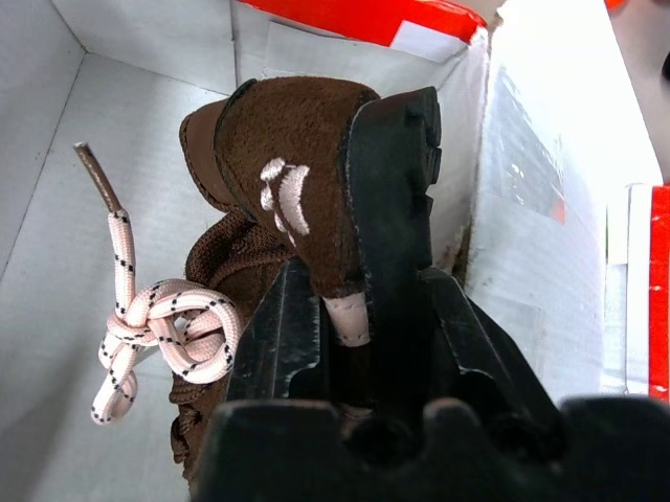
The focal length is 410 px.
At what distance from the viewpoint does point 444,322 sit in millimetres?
68

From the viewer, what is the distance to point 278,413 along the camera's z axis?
0.184ft

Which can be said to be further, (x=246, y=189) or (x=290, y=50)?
(x=290, y=50)

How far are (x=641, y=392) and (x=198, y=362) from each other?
183 mm

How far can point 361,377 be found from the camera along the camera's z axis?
2.86 inches

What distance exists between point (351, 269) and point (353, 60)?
0.506 feet

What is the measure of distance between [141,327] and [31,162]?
15.8 cm

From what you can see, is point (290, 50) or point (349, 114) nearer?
point (349, 114)

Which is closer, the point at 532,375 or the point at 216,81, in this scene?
the point at 532,375

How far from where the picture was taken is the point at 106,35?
20.9cm

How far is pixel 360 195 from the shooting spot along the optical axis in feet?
0.211

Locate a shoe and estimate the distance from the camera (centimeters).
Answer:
(272, 157), 7.0 centimeters

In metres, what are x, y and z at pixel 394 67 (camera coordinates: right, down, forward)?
(0.030, -0.083, 0.189)

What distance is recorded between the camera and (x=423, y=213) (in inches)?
2.85

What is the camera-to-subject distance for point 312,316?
2.63 inches

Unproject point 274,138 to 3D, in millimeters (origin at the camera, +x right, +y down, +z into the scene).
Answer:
(-9, -19, 71)

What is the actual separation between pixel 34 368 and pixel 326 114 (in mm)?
198

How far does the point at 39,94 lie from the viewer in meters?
0.201
